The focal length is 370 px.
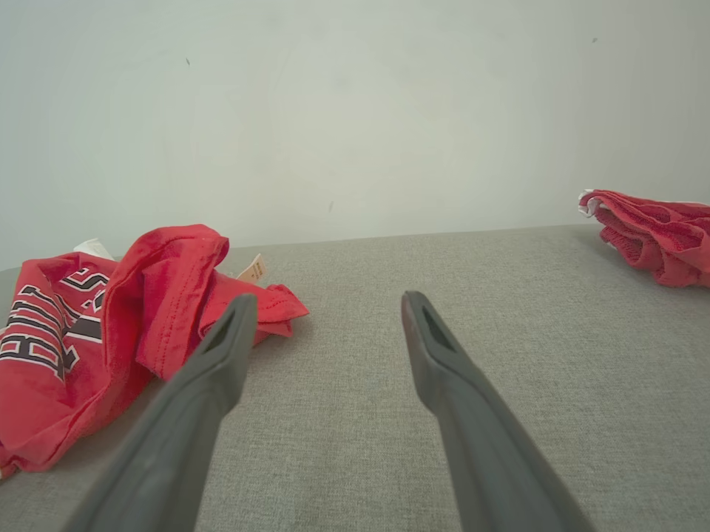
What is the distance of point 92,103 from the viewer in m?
0.594

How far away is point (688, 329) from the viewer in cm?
25.1

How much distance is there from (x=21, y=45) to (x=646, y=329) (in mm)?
904

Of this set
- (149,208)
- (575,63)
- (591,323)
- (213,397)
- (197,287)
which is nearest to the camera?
(213,397)

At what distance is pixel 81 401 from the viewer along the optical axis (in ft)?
0.755

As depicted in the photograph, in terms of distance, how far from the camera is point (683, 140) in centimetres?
52.9

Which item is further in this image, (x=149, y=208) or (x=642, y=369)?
(x=149, y=208)

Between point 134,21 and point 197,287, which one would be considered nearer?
point 197,287

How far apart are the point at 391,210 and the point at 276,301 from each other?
15.73 inches

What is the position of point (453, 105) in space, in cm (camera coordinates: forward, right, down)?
(54.5, 14.2, -23.1)

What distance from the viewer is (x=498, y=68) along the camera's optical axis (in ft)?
1.714

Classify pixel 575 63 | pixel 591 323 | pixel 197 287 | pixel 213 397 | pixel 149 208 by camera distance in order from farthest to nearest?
pixel 149 208, pixel 575 63, pixel 591 323, pixel 197 287, pixel 213 397

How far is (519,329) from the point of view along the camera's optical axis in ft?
0.872

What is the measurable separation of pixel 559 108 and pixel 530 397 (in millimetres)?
475

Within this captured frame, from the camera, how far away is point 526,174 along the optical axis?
572mm

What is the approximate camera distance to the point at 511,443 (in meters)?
0.064

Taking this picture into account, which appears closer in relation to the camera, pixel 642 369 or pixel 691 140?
pixel 642 369

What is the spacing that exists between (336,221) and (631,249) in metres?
0.417

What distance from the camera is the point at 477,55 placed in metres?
0.519

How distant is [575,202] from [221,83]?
22.60 inches

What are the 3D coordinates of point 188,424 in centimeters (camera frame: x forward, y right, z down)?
(6.8, -3.3, 3.1)

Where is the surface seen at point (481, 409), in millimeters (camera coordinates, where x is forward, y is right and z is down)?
(72, 25, 29)

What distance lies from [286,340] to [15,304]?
221 millimetres
